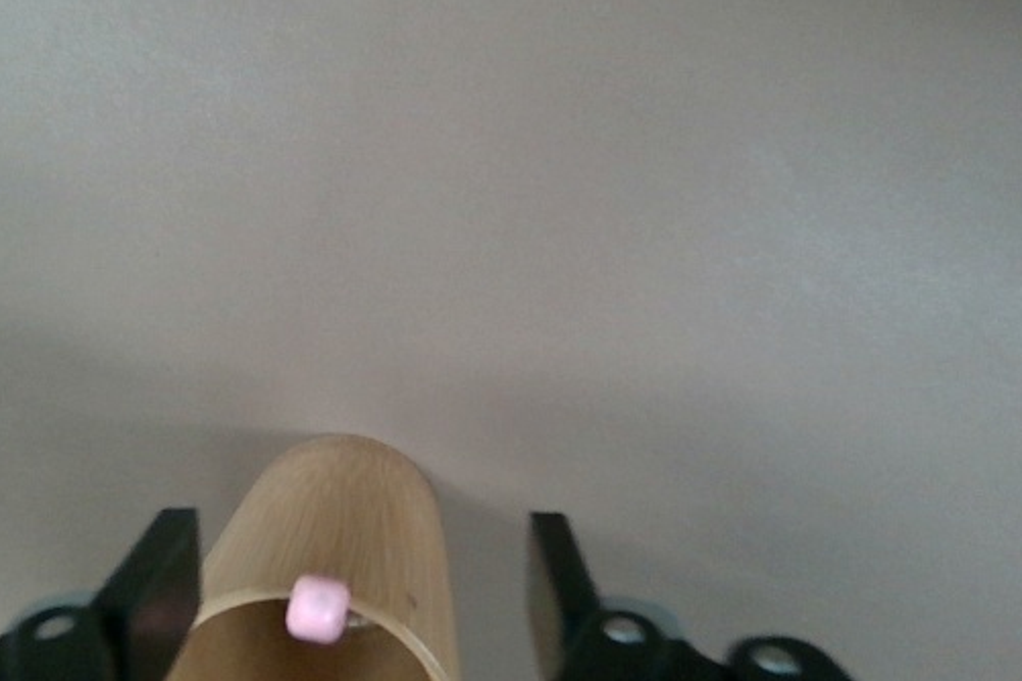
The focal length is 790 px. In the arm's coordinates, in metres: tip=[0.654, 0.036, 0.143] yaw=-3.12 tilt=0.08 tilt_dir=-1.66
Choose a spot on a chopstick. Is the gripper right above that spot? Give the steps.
Chopstick: pixel (319, 606)
Where the gripper would land: (387, 400)
Error right in the picture ≈ -0.012 m
Error up in the picture ≈ -0.020 m
Picture right, in the arm's axes = (cos(yaw), sin(yaw)) = (cos(-3.12), sin(-3.12)) = (-1.000, -0.022)
Picture up, in the arm's axes = (-sin(yaw), cos(yaw)) = (0.022, -1.000)
Move = error right * picture right + error up * picture up = -0.012 * (-1.000, -0.022) + (-0.020) * (0.022, -1.000) = (0.012, 0.020) m
Target = tip + move = (0.654, 0.036) + (0.012, 0.020) = (0.666, 0.056) m
Distance to move = sqrt(0.012^2 + 0.020^2) = 0.023 m
Lined up (within 0.02 m)? 0.023 >= 0.02, so no
